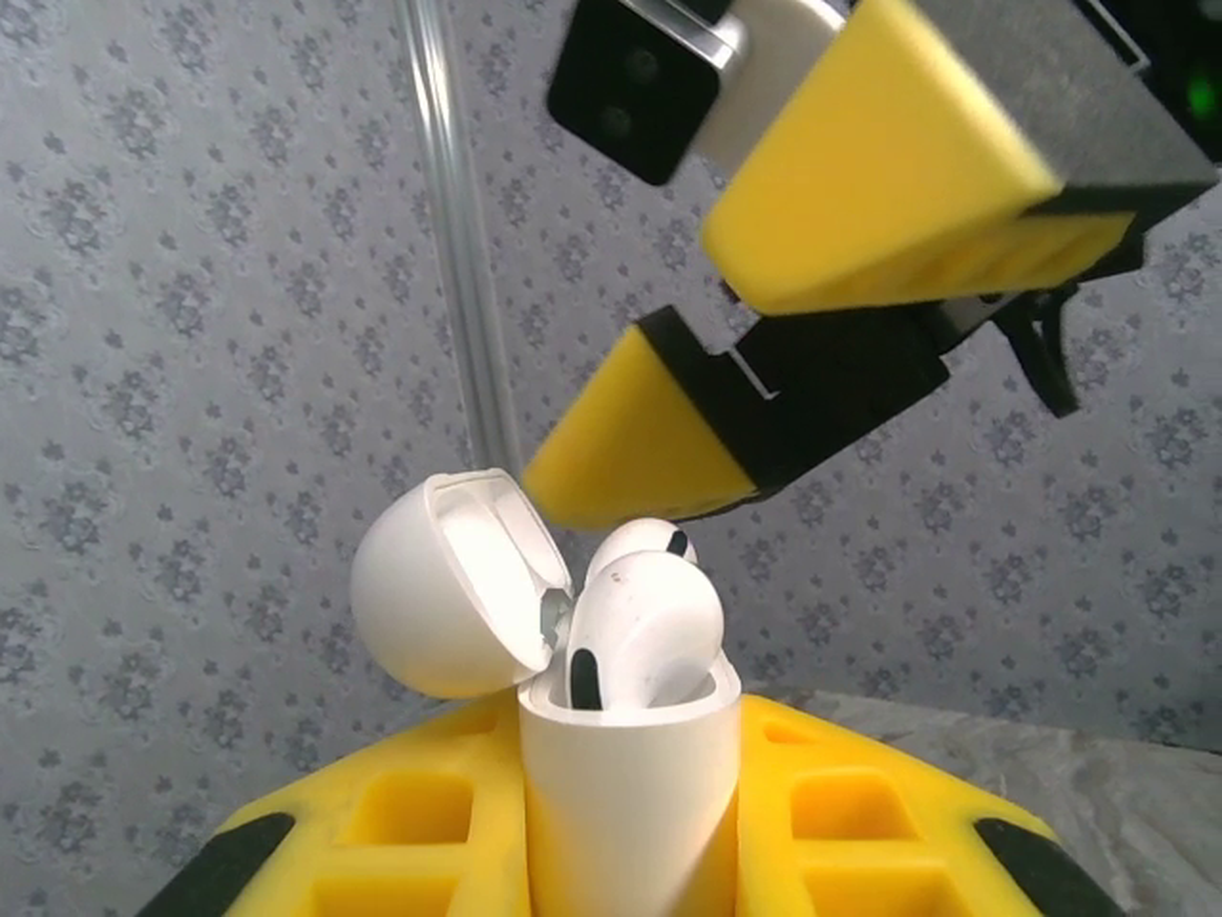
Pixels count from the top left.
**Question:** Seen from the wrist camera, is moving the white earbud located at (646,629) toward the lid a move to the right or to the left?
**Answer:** left

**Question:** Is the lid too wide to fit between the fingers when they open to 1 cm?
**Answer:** yep

